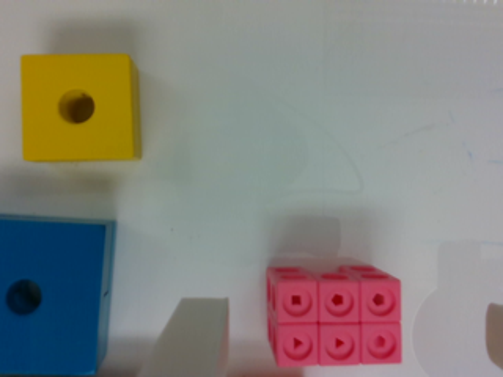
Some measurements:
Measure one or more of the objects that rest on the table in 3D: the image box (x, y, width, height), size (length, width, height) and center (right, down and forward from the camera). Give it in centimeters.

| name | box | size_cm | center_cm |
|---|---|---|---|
| pink linking cube block | [267, 267, 51, 57] | [2.2, 2.1, 3.8] | [1.9, 5.2, 24.4] |
| pink linking cube block | [340, 265, 61, 57] | [2.2, 2.0, 3.9] | [5.9, 5.2, 24.7] |
| yellow block | [20, 53, 121, 109] | [5.2, 4.9, 3.0] | [-8.1, -3.7, 24.2] |

